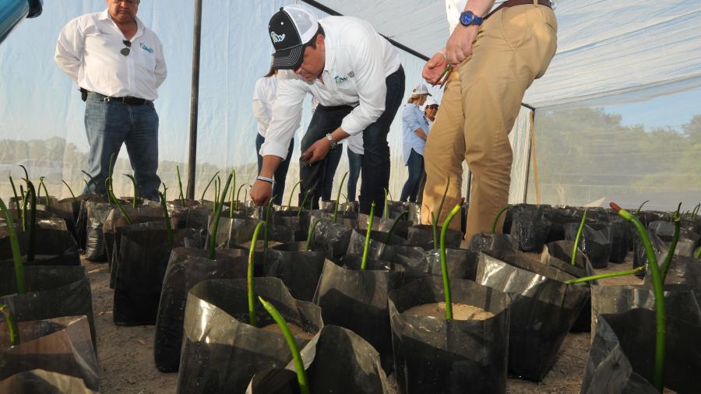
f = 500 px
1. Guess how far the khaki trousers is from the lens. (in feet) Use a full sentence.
Seen from the camera, the khaki trousers lies at a depth of 5.8 feet.
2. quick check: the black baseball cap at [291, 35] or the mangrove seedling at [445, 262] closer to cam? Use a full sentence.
Between the black baseball cap at [291, 35] and the mangrove seedling at [445, 262], the one closer to the camera is the mangrove seedling.
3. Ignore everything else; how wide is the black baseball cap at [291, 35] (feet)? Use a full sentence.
The span of the black baseball cap at [291, 35] from edge to edge is 0.6 feet.
